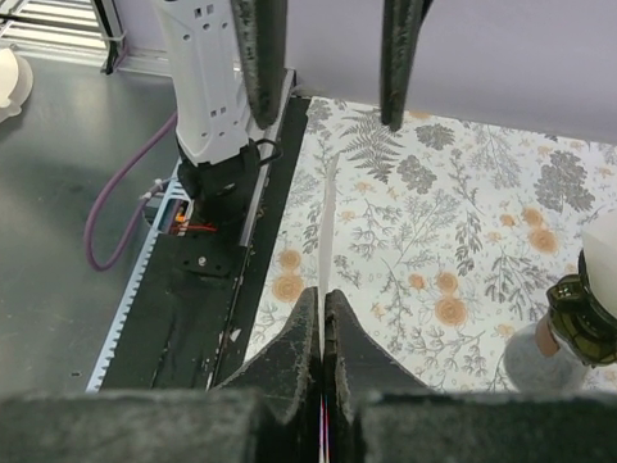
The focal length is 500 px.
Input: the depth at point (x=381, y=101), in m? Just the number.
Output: 0.116
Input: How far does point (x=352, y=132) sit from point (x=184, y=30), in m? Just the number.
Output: 0.409
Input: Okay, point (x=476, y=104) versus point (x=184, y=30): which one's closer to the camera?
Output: point (x=184, y=30)
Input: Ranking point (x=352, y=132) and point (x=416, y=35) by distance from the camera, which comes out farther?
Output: point (x=352, y=132)
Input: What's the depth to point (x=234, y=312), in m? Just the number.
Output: 0.604
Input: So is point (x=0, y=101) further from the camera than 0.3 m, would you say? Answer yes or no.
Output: Yes
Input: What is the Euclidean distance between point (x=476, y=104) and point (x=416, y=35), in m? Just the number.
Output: 0.816
